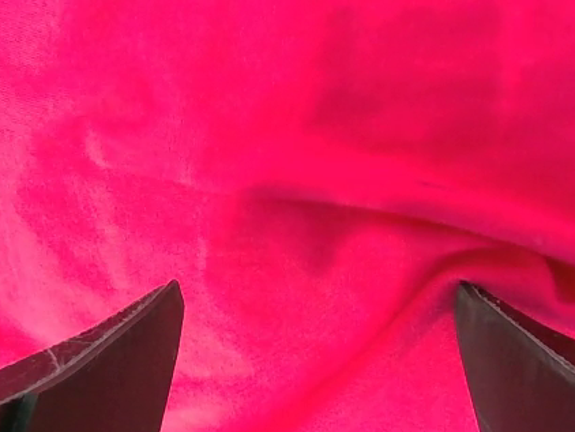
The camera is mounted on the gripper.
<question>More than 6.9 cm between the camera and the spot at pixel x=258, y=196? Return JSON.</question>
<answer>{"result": true}</answer>
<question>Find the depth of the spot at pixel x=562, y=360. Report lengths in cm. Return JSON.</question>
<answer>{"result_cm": 8.7}</answer>
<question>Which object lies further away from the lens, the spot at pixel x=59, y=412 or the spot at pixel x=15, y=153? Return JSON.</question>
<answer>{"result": "spot at pixel x=15, y=153"}</answer>
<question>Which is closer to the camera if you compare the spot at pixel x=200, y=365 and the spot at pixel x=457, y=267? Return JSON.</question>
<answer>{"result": "spot at pixel x=457, y=267"}</answer>
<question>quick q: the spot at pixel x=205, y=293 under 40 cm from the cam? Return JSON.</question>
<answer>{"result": true}</answer>
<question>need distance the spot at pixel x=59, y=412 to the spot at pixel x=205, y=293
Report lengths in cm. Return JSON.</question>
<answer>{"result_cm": 8.1}</answer>
